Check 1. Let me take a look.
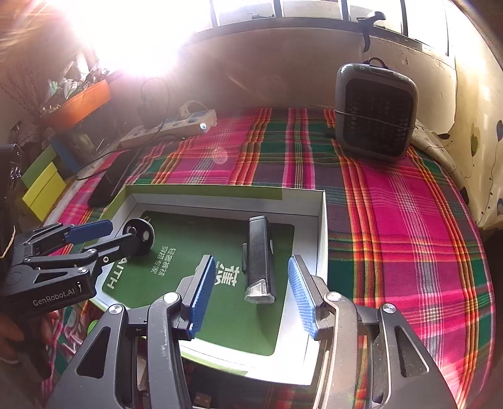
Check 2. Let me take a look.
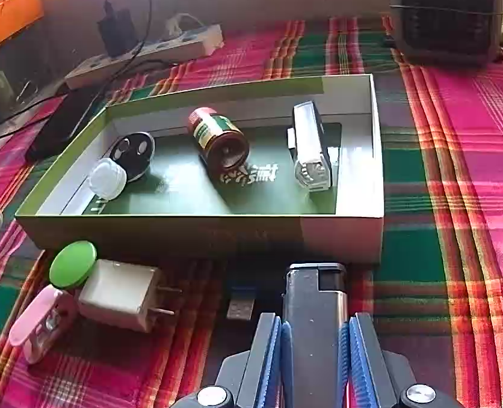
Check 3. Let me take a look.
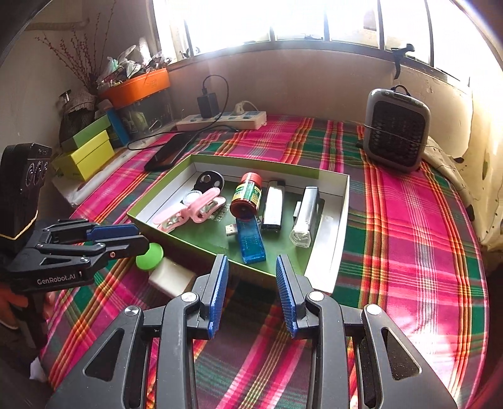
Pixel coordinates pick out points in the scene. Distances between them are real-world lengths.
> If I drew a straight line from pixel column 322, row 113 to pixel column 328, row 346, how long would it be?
51.7 cm
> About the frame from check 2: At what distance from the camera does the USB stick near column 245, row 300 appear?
16.8 cm
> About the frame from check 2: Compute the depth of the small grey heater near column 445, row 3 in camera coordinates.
28.9 cm
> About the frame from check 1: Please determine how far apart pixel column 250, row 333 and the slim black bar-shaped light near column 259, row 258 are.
5.9 cm
